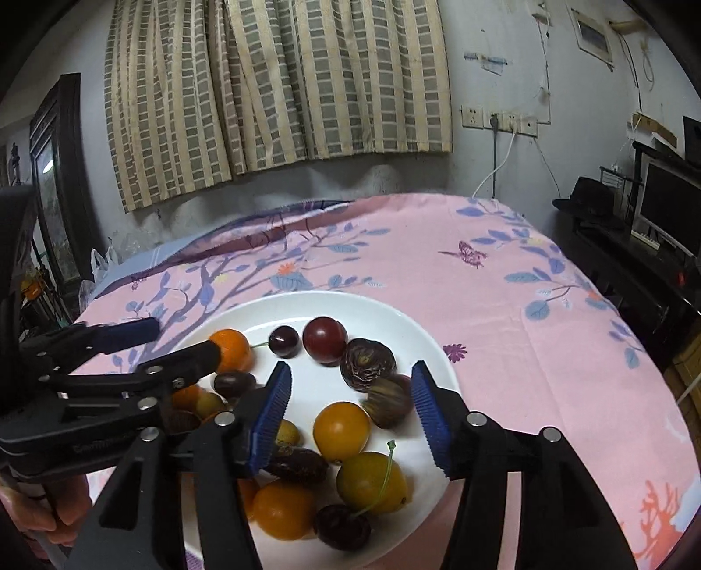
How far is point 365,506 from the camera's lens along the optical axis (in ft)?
0.353

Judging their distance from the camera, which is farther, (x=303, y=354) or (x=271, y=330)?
(x=271, y=330)

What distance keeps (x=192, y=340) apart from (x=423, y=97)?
34.89 inches

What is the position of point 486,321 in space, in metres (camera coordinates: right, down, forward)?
(0.135, 0.022, 0.248)

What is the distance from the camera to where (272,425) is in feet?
0.271

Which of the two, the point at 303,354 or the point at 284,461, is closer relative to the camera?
the point at 284,461

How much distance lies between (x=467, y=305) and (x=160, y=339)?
377 millimetres

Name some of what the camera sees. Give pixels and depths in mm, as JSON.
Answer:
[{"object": "dark cherry", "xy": [342, 526], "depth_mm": 96}, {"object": "long-stemmed yellow plum", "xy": [371, 482], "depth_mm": 114}, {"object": "blurred brown wrinkled fruit", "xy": [388, 401], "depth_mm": 164}]

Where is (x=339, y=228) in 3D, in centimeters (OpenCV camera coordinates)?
(-2.3, -13.2, 49.4)

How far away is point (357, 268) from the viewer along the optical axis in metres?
0.366

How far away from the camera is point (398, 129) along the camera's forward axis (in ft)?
2.281

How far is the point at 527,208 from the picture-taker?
2.996 ft

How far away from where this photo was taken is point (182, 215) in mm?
1005

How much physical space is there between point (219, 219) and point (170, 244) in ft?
2.137

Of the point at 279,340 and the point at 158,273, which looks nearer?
the point at 279,340

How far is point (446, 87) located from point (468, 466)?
3.041 ft

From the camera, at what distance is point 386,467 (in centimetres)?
12.2

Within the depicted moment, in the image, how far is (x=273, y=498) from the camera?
108 millimetres
